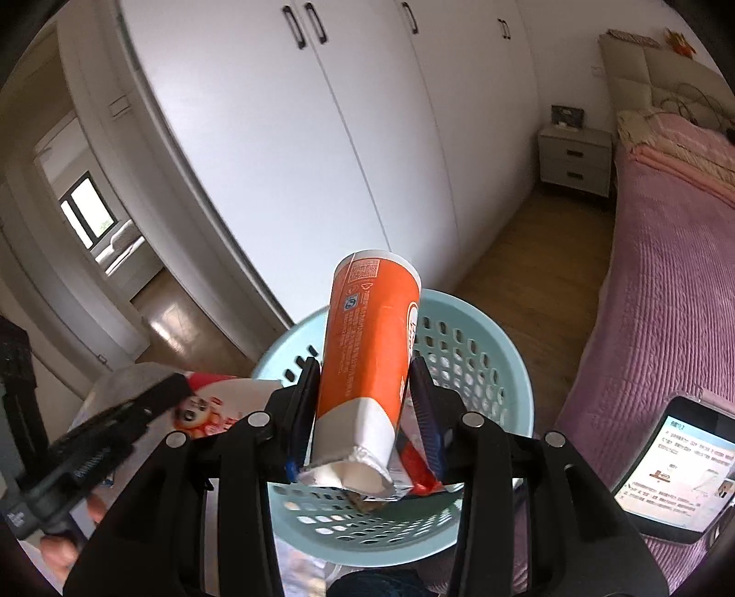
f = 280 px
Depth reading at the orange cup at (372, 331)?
11 centimetres
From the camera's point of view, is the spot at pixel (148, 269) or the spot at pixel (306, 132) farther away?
the spot at pixel (148, 269)
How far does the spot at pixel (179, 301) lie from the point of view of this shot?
221 centimetres
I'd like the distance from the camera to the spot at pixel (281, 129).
47 centimetres
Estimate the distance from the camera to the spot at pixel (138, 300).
273 centimetres
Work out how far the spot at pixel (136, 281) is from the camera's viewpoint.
277 centimetres
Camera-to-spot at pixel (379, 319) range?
11 centimetres
